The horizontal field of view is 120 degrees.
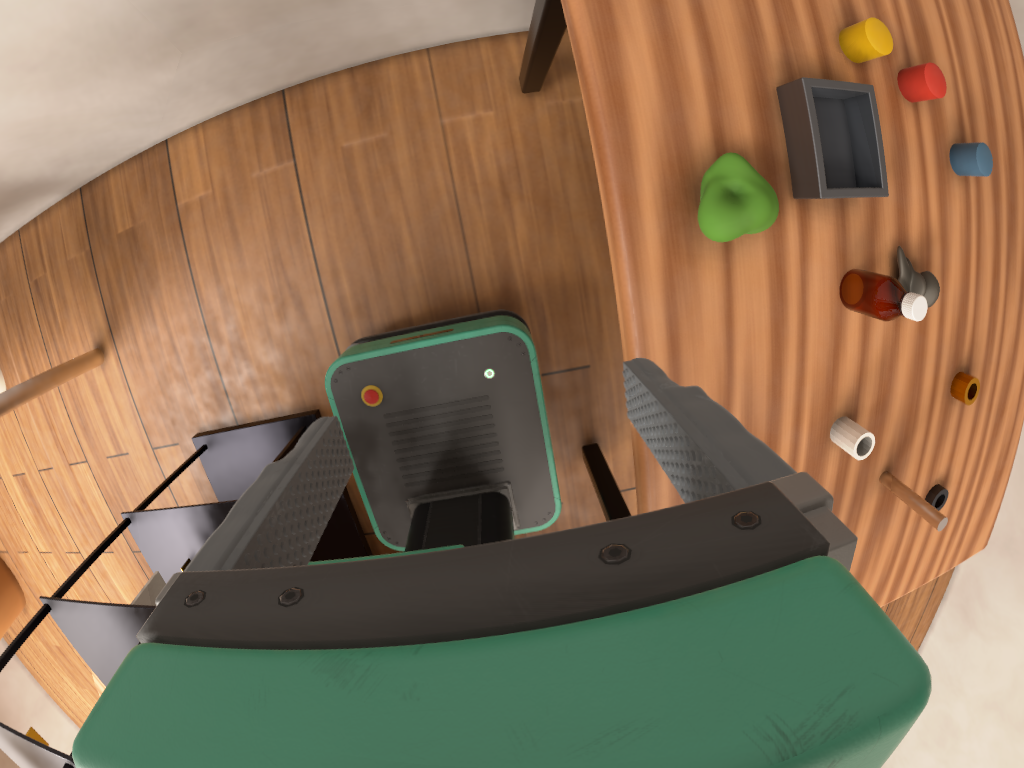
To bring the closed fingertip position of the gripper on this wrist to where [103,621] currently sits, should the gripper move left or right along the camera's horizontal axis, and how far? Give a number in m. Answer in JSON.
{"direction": "left", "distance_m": 0.704}

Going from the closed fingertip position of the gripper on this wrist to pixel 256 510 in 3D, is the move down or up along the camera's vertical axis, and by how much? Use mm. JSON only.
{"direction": "down", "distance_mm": 21}

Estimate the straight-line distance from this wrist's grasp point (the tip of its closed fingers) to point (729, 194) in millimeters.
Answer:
336

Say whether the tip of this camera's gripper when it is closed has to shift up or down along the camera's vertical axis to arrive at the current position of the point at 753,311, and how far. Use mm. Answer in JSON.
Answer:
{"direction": "up", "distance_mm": 88}

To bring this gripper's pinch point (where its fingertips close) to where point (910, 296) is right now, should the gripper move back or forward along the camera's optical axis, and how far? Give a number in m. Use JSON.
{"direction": "forward", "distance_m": 0.170}

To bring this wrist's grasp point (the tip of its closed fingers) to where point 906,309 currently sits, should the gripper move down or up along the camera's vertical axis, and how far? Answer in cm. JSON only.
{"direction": "up", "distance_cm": 8.4}

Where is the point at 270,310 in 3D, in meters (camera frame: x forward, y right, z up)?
(1.199, -0.651, 0.198)

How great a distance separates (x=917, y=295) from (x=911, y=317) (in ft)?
0.07

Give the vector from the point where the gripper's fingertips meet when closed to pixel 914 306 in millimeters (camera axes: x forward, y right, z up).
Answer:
(165, 393, 86)

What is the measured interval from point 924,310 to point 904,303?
0.02 metres

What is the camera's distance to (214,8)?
527 mm

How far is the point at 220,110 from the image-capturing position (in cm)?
98.9

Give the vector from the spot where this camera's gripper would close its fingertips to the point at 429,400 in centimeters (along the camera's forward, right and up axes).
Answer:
(84.8, -16.5, -2.2)

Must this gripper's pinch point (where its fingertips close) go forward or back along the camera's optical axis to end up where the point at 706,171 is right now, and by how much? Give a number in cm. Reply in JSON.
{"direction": "forward", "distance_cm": 20.8}

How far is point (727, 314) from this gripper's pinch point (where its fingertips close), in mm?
367

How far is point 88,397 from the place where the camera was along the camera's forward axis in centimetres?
124.3

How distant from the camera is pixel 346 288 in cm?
119.4

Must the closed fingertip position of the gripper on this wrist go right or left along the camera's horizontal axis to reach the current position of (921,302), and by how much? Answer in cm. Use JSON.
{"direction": "right", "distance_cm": 40.3}

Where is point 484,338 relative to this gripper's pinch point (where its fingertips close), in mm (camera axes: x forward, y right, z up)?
(810, -45, 106)

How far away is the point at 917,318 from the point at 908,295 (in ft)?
0.08
